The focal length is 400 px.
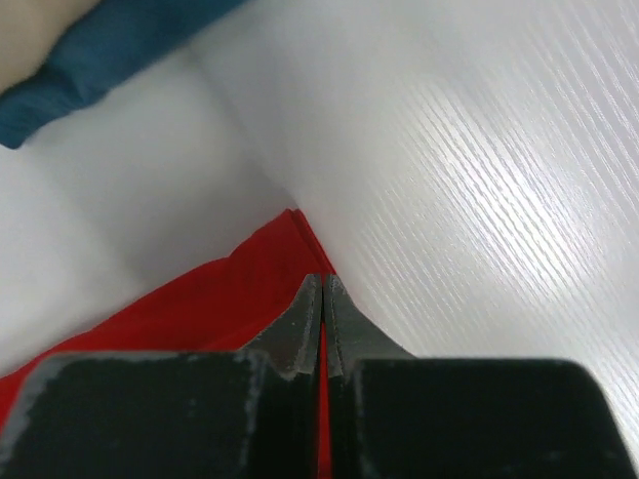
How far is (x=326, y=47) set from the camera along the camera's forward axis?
0.571 feet

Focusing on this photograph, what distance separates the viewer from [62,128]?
0.202m

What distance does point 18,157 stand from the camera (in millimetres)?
212

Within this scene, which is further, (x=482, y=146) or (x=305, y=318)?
(x=482, y=146)

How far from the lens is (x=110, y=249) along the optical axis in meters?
0.217

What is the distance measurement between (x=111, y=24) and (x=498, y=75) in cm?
16.5

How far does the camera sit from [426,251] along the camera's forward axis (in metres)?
0.196

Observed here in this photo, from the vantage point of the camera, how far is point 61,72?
169 millimetres

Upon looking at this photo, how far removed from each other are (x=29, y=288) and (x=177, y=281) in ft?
0.333

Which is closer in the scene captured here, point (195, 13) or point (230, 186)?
point (195, 13)

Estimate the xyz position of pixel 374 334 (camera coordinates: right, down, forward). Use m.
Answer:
(0.012, 0.021, 0.087)

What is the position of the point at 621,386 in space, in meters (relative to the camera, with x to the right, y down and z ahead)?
(0.164, 0.080, 0.208)

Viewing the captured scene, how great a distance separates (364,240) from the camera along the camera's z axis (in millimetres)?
198

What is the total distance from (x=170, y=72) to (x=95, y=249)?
107 mm

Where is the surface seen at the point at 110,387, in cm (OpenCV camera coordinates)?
(-1.6, 1.2, 3.1)

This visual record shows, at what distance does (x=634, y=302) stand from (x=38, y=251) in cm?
33.0

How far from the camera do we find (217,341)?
20.7 centimetres

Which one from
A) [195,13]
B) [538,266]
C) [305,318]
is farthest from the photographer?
[538,266]

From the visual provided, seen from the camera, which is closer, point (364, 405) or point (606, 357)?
point (364, 405)

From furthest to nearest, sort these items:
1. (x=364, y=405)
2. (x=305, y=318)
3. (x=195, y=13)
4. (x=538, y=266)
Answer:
(x=538, y=266) → (x=195, y=13) → (x=305, y=318) → (x=364, y=405)

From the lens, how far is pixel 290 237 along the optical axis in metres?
0.200

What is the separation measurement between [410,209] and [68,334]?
0.712 ft

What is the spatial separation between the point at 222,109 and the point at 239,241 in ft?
0.217
